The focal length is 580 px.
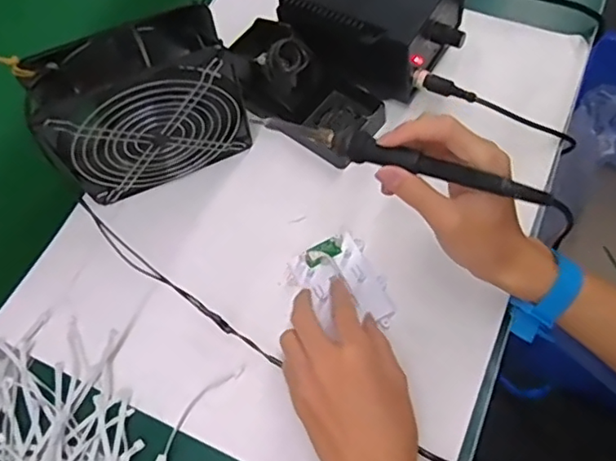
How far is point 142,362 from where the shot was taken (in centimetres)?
47.3

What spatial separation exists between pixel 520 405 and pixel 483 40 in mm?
411

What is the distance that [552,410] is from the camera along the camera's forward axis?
2.262ft

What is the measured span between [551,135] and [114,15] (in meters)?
0.88

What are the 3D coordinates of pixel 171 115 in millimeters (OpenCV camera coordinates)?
(-107, -92, 459)

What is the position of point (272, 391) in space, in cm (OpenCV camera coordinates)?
(-2.7, 12.4, 45.6)

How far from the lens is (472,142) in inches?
14.77

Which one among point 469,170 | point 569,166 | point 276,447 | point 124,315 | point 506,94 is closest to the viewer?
point 469,170

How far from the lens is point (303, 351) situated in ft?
1.35

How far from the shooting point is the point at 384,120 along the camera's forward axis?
539mm

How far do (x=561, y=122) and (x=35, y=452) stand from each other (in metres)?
0.52

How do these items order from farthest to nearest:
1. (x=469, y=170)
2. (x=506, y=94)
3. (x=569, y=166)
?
(x=569, y=166), (x=506, y=94), (x=469, y=170)

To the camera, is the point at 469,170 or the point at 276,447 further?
the point at 276,447

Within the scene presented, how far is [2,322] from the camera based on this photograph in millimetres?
484

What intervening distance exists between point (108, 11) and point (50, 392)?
2.719 ft

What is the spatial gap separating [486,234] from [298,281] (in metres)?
0.16

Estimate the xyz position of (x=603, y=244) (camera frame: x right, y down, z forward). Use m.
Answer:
(0.472, 0.022, 0.919)

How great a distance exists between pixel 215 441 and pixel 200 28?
12.43 inches

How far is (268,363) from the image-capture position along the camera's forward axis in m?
0.46

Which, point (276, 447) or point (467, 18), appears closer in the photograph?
point (276, 447)

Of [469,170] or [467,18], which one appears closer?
[469,170]

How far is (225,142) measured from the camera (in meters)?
0.52

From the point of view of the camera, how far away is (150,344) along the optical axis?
477 millimetres
